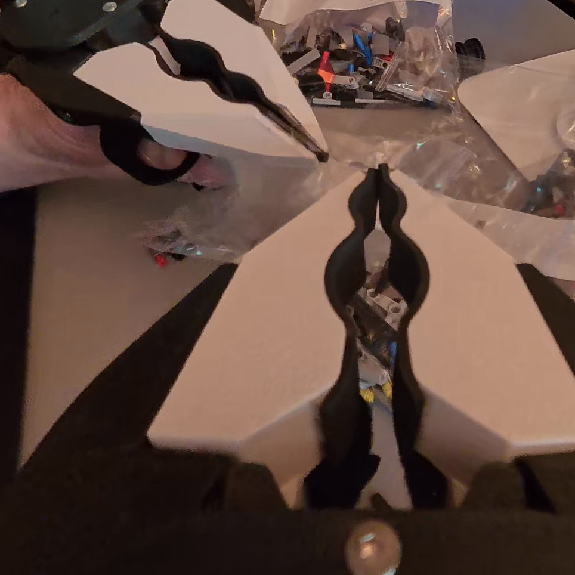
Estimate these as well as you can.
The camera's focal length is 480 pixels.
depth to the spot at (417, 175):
33 cm.
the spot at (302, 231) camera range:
10 cm.
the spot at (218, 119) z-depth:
17 cm.
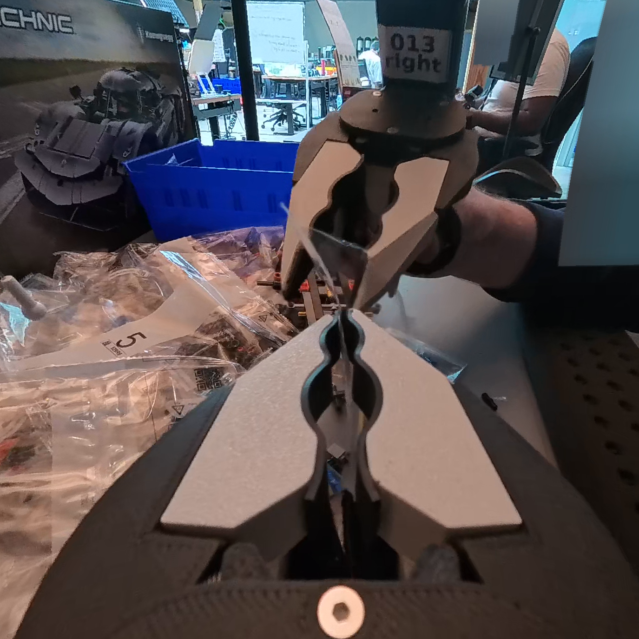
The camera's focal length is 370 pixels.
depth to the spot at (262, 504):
6 cm.
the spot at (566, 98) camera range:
171 cm.
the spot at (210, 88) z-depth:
337 cm.
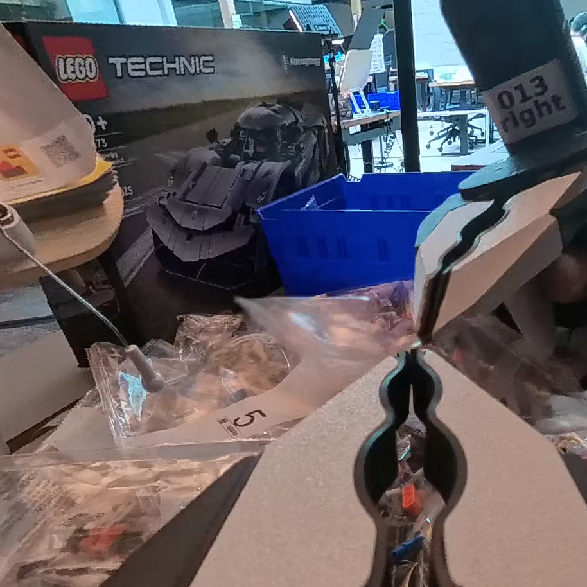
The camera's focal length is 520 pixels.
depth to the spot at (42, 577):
26 cm.
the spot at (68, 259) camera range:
28 cm.
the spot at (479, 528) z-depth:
7 cm.
